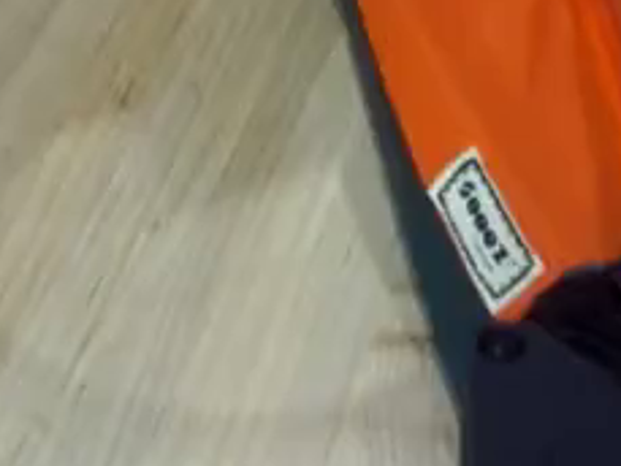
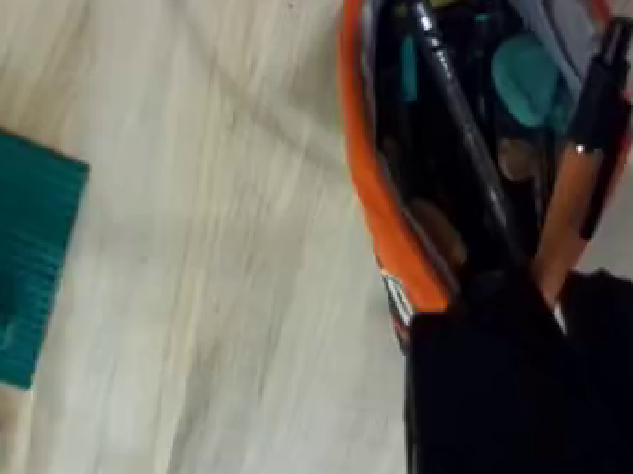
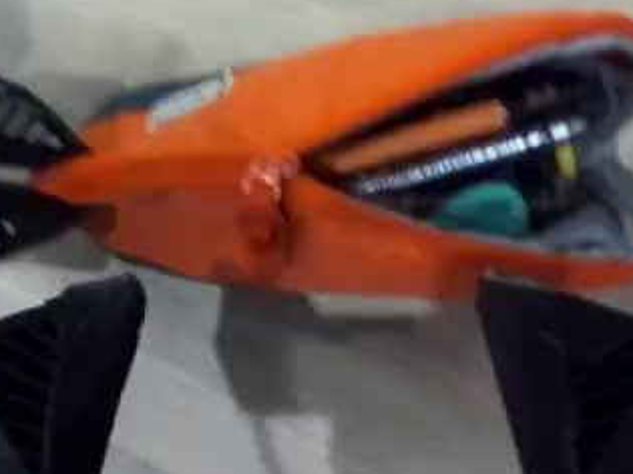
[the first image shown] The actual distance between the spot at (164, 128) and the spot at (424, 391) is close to 5 inches.
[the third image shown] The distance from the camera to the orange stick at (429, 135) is 10 inches.
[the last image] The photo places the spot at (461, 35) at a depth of 9 inches.
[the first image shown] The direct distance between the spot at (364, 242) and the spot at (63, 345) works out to 3 inches.
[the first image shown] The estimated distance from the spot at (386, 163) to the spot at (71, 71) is 4 inches.
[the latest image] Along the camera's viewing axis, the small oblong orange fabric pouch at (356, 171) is 11 inches out.
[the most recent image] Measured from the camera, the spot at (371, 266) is 9 inches away.
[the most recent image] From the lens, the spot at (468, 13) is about 12 inches away.
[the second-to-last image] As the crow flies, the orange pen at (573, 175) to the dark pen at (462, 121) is 5 inches.
